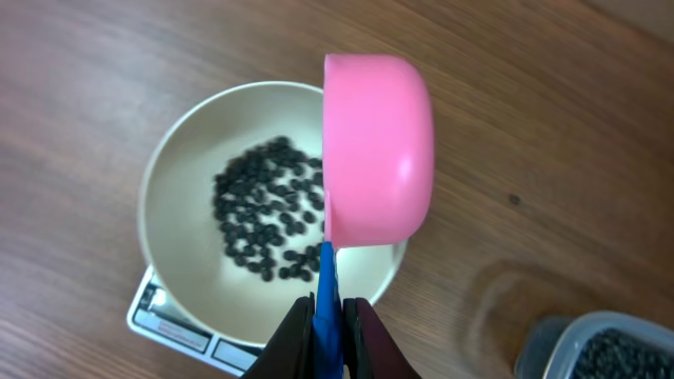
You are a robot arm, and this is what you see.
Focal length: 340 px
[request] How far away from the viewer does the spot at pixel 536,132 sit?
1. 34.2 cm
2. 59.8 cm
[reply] 1
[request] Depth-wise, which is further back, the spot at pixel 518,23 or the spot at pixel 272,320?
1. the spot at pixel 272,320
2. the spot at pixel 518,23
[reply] 2
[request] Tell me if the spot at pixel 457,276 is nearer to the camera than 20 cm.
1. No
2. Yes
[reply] 1
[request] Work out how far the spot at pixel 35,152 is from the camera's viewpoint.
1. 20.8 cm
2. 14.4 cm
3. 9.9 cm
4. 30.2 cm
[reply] 4
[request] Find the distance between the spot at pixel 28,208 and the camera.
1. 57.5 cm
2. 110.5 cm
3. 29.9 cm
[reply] 3
